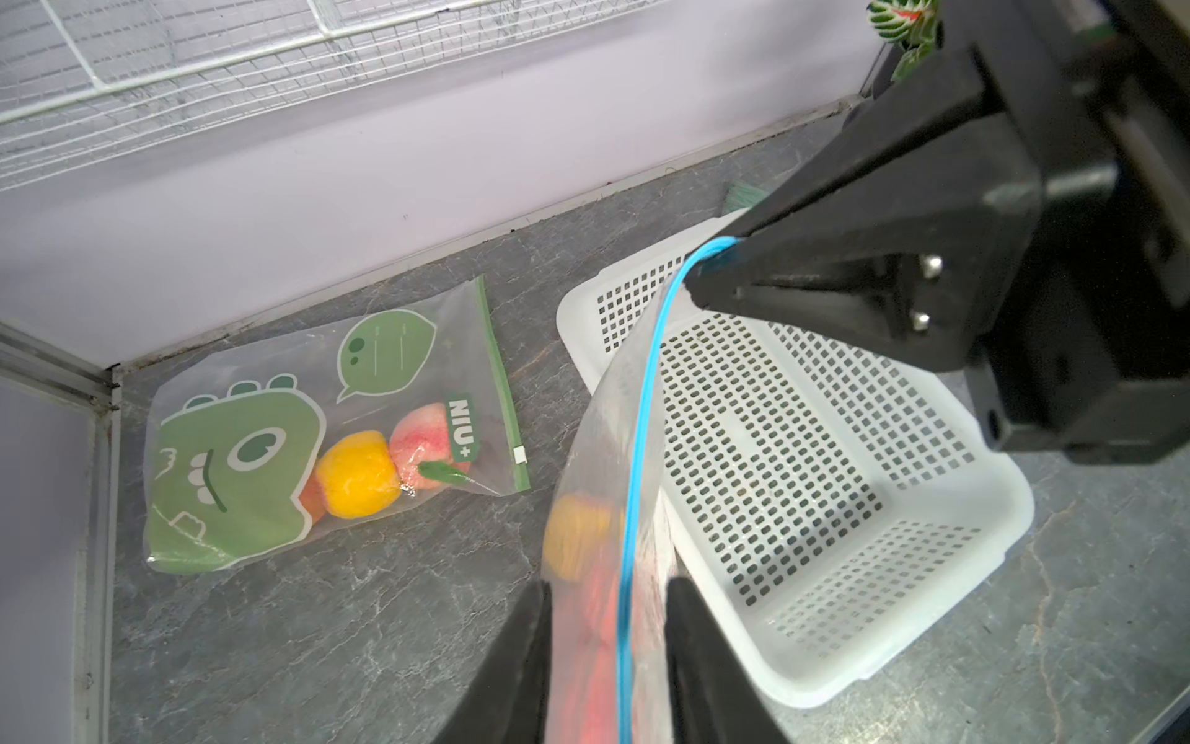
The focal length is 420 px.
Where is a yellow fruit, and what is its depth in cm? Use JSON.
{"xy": [357, 471], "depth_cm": 36.4}
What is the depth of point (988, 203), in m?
0.074
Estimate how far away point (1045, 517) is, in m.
0.413
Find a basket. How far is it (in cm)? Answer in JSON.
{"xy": [845, 507], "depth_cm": 41.0}
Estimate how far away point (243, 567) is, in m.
0.394
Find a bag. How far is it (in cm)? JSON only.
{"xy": [316, 429], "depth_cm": 37.8}
